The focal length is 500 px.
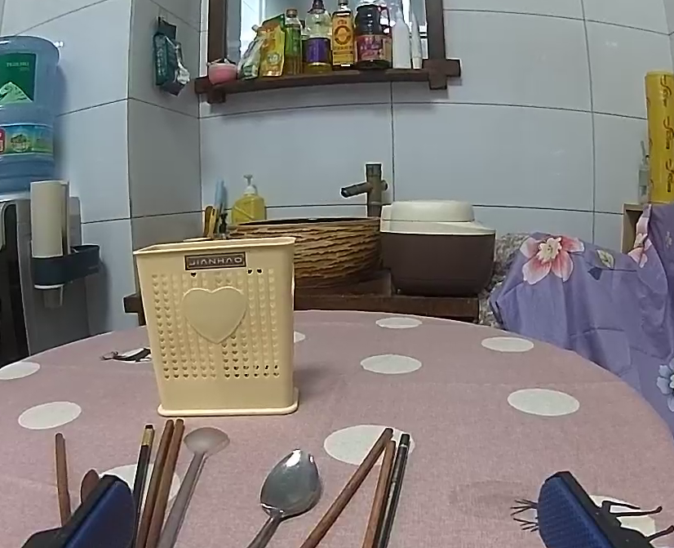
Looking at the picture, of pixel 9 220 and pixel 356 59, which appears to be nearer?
pixel 9 220

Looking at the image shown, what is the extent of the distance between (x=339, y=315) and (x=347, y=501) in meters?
0.532

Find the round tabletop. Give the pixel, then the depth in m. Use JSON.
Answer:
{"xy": [498, 461], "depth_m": 0.340}

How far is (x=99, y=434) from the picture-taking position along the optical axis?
396mm

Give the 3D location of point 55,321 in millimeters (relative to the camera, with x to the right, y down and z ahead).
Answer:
(-674, 97, 1063)

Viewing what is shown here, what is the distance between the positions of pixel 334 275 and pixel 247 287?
2.218ft

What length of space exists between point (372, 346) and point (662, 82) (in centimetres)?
108.1

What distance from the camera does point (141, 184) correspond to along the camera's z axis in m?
1.192

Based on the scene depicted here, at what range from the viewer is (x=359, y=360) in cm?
59.3

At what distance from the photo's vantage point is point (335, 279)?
1.104 meters

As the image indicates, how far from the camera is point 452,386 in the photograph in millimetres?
502

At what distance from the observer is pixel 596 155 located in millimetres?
1312

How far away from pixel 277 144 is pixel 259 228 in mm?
493

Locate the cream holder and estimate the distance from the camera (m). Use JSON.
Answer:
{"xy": [220, 331], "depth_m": 0.430}

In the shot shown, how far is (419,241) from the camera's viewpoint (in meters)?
0.948

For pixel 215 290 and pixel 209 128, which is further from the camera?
pixel 209 128

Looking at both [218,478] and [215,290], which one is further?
[215,290]

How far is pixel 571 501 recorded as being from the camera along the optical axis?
88mm

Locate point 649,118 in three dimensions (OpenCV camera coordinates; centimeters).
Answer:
(81.8, -43.7, 109.6)

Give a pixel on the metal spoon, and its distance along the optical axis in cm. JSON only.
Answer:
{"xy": [265, 539], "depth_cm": 25.9}
